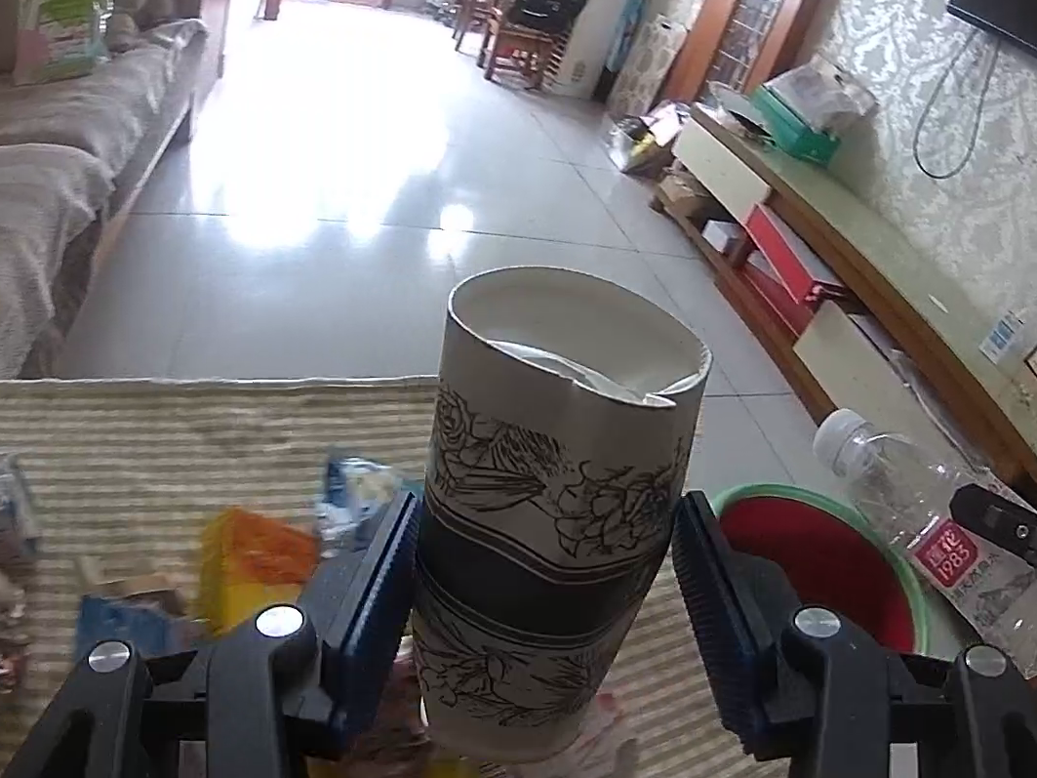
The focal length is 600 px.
If a depth map placed the bottle at pixel [940, 534] at the distance where the paper cup really is, would the mapped distance for the bottle at pixel [940, 534] be too high or too low? too low
Which side should I shove the yellow packet at pixel [253, 563] from, left or right, so it slides out of the frame across the more distant side edge? left
If you stuck a marker halfway between the bottle at pixel [940, 534] and the paper cup, which side of the marker would the bottle at pixel [940, 534] be on, right or left? right
To push the yellow packet at pixel [253, 563] out of the shot without it ever being centred, should the camera turn left or right? right
If the arm picks up objects in order from the left of the image to the right, which does it grab first, the paper cup or the bottle at pixel [940, 534]? the paper cup
To get the bin at pixel [823, 563] centred in the shot as soon as possible, should the camera turn left or right? right
